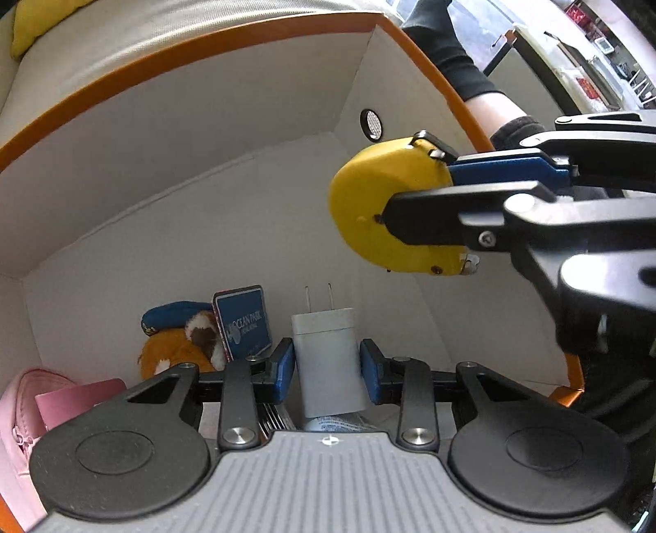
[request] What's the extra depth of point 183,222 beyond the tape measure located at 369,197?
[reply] Approximately 8.6 centimetres
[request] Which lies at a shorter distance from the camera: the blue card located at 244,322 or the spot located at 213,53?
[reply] The spot located at 213,53
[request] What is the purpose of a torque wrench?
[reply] A torque wrench is used to tighten a fastener to a specified torque.
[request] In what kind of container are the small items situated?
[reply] The items are in a white-lined bin with an orange-brown rim.
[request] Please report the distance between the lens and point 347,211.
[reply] Approximately 11.9 centimetres
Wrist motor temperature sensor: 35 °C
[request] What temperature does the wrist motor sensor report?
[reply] 35 °C
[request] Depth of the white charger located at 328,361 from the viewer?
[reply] Approximately 13.3 centimetres
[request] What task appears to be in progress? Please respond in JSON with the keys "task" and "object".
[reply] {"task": "grasping or handling an item in a bin", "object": "white charger"}
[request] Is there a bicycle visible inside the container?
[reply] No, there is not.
